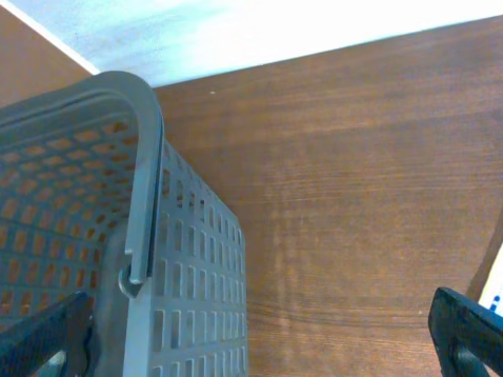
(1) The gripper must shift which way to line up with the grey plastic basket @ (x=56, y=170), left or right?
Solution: left
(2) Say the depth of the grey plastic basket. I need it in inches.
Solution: 15.2 inches
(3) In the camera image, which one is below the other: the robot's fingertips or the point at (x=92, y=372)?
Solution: the point at (x=92, y=372)
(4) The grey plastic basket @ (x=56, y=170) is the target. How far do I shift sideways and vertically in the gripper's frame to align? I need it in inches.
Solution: left 9.3 inches, down 3.1 inches
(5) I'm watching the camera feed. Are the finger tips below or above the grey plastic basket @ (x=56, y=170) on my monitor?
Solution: below
